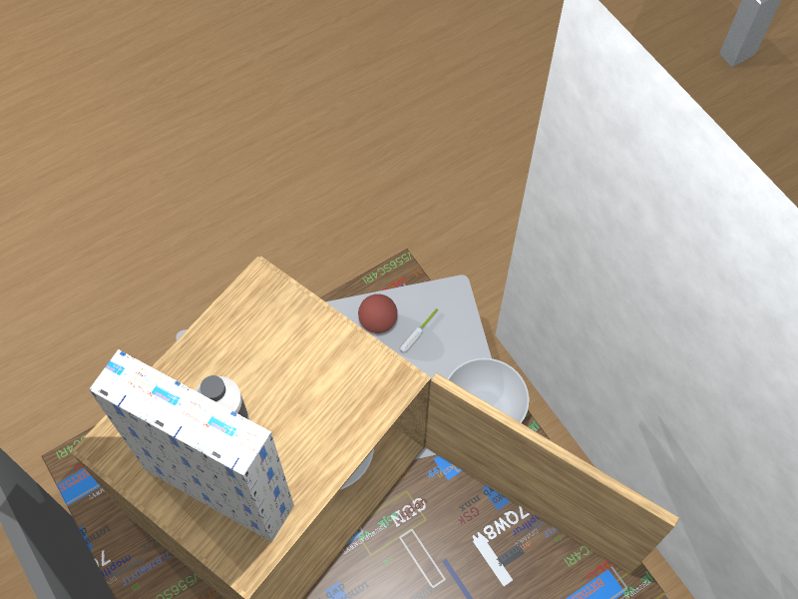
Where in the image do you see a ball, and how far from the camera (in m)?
[377, 313], 1.730 m

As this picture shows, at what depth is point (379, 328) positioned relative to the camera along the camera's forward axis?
5.716 feet

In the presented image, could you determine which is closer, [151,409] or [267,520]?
[151,409]

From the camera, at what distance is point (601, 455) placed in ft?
7.698

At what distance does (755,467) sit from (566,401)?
669mm

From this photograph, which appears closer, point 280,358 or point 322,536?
point 280,358

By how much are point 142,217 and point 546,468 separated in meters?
1.607

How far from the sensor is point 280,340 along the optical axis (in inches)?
57.45

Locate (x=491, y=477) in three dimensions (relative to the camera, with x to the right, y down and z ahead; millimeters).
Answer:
(143, 276, 1618)

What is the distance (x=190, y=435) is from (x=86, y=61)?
213.0 cm

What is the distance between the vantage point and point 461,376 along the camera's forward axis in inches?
67.73

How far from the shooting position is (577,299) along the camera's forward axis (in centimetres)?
203.1

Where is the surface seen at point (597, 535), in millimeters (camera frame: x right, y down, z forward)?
(293, 349, 1546)

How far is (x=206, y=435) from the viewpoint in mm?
1096

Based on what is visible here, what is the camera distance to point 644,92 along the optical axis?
1.465 metres

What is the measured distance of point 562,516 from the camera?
1570 mm

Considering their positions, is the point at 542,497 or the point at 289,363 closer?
the point at 289,363

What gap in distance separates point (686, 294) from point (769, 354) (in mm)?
174
